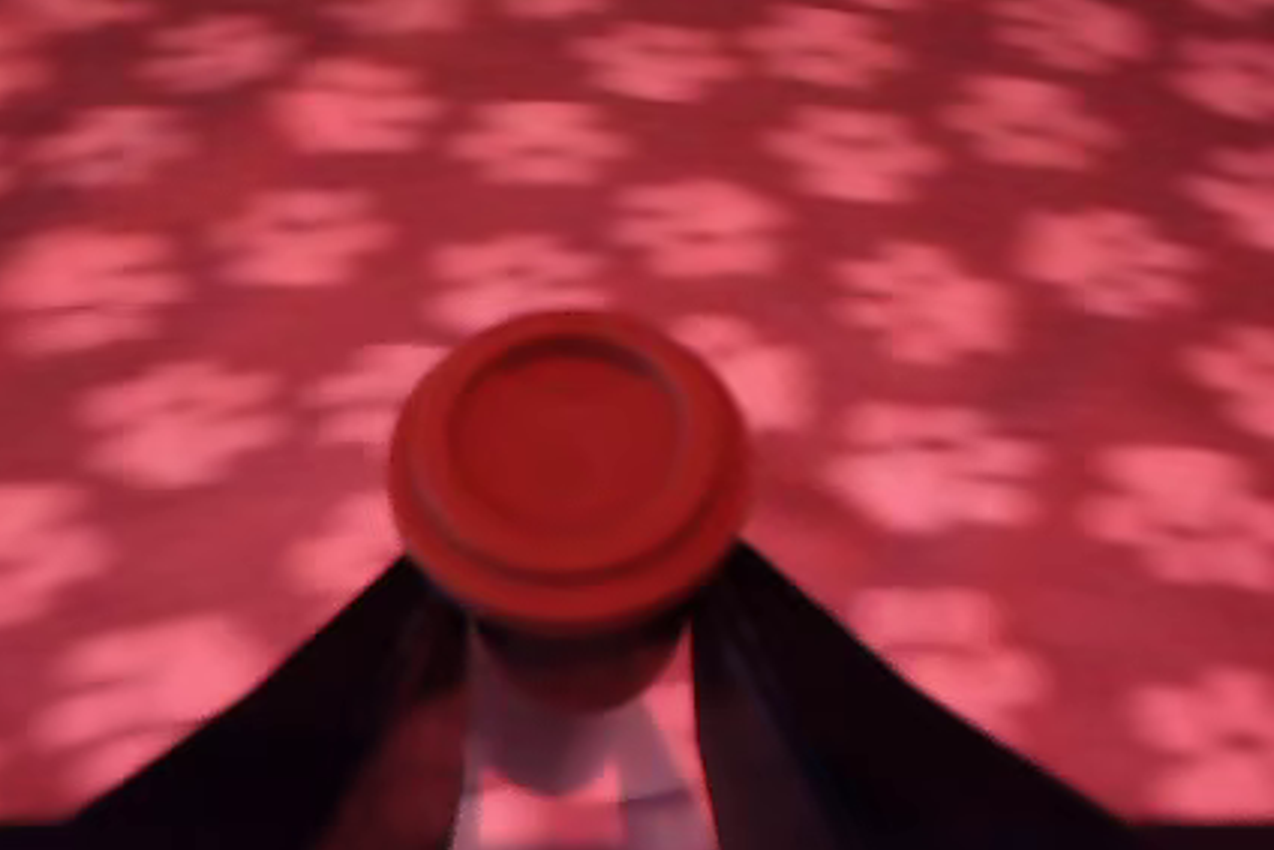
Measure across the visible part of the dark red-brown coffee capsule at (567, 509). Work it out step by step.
Actual span: about 2.6 cm
Opposite edges: (567, 313), (567, 635)
Span in the image = 635 - 313 = 322 px
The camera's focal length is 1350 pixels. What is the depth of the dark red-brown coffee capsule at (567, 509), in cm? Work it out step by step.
Depth = focal length * actual span / span in the image = 1350 * 2.6 / 322 = 10.9 cm
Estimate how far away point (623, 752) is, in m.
0.212
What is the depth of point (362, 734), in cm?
8.8
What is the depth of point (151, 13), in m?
0.344
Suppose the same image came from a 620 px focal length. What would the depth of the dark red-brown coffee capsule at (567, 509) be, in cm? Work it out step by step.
Depth = focal length * actual span / span in the image = 620 * 2.6 / 322 = 5.0 cm
